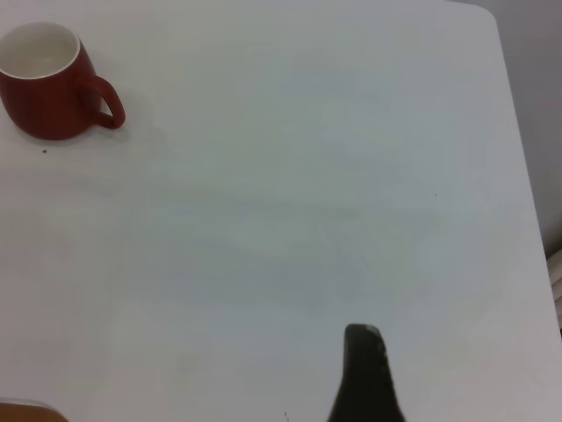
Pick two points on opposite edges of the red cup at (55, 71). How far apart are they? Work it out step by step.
Actual size ≈ 10.8 cm
Edge pixels: (46, 23), (69, 137)
Apparent size = √((69 − 46)² + (137 − 23)²) = 116 px
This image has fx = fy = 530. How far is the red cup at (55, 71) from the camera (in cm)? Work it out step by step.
Depth = focal length × actual size / apparent size = 530 × 10.8 / 116 = 49.3 cm
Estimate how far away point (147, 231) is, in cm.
50.1
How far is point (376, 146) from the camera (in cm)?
57.2
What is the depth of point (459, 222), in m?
0.532
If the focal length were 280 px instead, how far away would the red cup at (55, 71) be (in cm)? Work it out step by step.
Depth = focal length × actual size / apparent size = 280 × 10.8 / 116 = 26.1 cm
